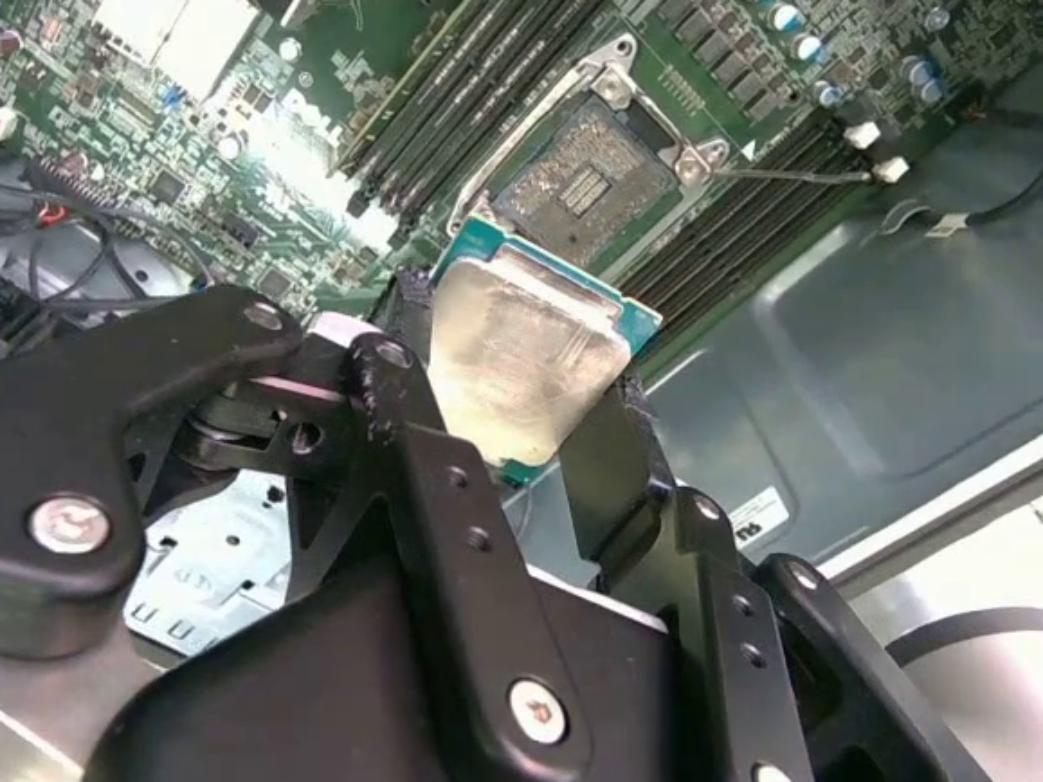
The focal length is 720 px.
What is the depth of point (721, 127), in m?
0.278
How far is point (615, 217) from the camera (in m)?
0.298
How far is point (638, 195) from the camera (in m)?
0.292
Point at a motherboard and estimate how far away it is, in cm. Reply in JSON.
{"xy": [316, 130], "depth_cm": 28.2}
